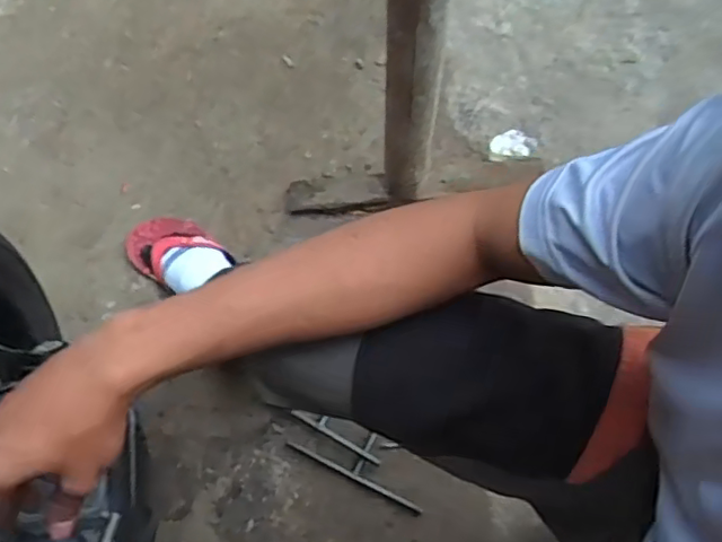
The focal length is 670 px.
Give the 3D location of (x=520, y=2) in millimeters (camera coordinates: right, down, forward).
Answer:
(273, -459, 1147)

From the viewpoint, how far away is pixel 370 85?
1.129 meters

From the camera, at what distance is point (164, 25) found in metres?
1.158

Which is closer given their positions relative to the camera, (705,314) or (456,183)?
(705,314)

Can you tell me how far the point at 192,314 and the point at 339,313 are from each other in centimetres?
9.0

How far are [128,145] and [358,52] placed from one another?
0.418 m

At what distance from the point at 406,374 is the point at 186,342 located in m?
0.154

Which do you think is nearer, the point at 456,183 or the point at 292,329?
the point at 292,329

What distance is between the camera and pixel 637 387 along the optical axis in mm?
459

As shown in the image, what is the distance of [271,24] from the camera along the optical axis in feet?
3.822

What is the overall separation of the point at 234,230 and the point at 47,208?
0.993 feet

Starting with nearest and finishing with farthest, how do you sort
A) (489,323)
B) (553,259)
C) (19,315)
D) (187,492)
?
(553,259) → (489,323) → (19,315) → (187,492)

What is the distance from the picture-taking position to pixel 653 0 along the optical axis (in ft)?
3.738

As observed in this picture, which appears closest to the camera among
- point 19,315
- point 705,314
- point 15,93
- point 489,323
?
point 705,314

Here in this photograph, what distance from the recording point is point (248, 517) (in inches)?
34.00

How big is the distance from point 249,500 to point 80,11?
2.895 ft

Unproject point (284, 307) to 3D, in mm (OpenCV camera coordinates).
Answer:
(-46, 22, 406)

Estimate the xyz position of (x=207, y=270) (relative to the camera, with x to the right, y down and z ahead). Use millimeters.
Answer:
(-215, -1, 936)

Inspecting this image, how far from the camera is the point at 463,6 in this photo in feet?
3.938

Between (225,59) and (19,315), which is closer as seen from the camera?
(19,315)

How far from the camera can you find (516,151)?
1058 millimetres

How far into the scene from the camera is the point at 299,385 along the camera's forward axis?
0.472 m

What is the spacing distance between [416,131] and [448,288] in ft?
1.443
